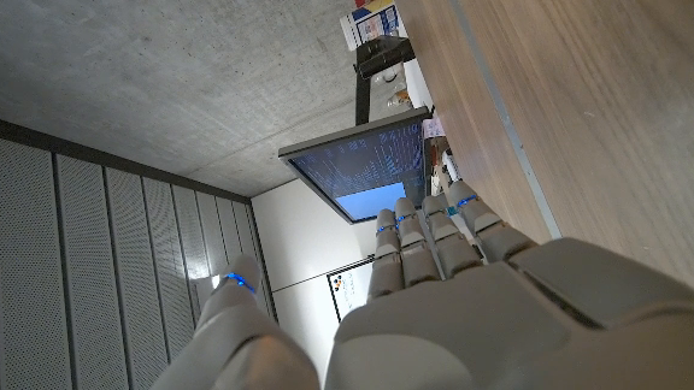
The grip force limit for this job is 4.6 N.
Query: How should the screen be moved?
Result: Hold it by its frame or stand and avoid pressing on the display.
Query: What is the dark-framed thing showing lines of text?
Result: It is a computer monitor that is switched on.
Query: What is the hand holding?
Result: Nothing clearly visible
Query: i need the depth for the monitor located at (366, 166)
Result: 2.5 ft
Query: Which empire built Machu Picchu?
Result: The Inca Empire
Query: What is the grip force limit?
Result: The grip force limit is 4.6 N.
